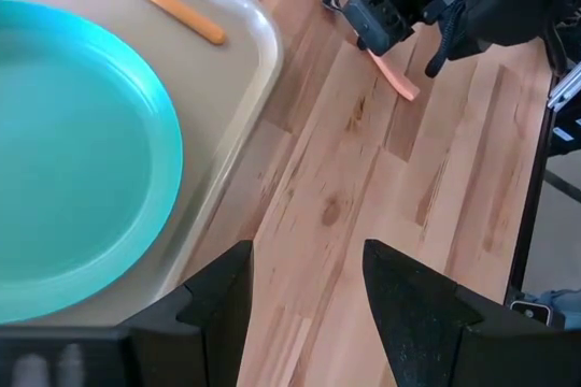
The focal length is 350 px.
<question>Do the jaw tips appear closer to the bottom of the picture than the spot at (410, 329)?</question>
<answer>no</answer>
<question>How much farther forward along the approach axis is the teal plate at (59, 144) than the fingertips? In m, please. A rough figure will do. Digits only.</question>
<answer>0.20</answer>
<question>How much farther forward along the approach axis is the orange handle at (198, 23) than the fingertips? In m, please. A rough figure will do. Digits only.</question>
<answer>0.30</answer>
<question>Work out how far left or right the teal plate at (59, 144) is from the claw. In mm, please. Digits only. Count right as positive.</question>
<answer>-202</answer>
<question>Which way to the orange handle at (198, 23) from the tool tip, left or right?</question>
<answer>left</answer>
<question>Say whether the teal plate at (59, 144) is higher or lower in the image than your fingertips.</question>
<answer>higher</answer>
